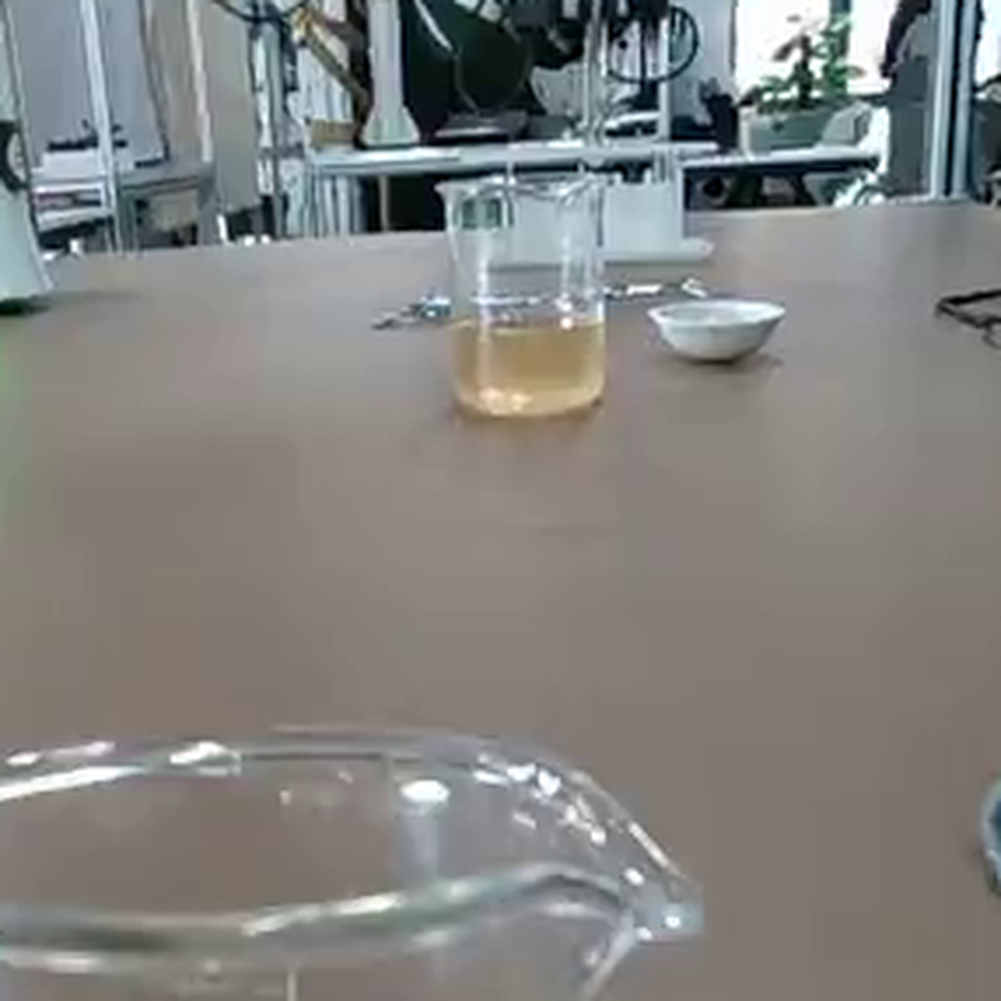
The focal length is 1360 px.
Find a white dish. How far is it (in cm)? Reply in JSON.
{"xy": [722, 327], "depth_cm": 68.6}
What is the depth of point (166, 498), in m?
0.513
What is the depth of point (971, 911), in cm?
22.0
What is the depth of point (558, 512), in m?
0.459
